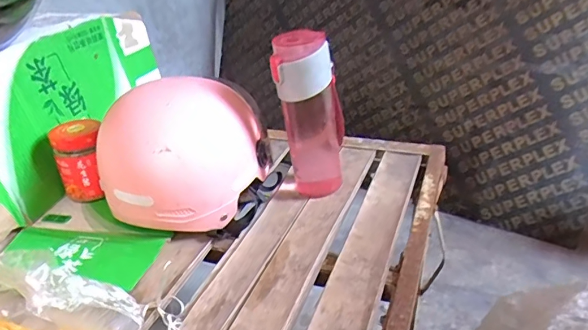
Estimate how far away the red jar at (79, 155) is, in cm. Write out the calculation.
Edge pixels: (74, 120), (78, 202)
Physical size ≈ 11.8 cm
Size in the image = √((78 - 74)² + (202 - 120)²) = 82 px
Focal length ≈ 450 px
Depth = focal length · physical size / size in the image = 450 · 11.8 / 82 = 64.8 cm
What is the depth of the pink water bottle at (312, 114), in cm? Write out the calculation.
Edge pixels: (292, 30), (329, 195)
Physical size ≈ 22.8 cm
Size in the image = √((329 - 292)² + (195 - 30)²) = 169 px
Depth = focal length · physical size / size in the image = 450 · 22.8 / 169 = 60.7 cm
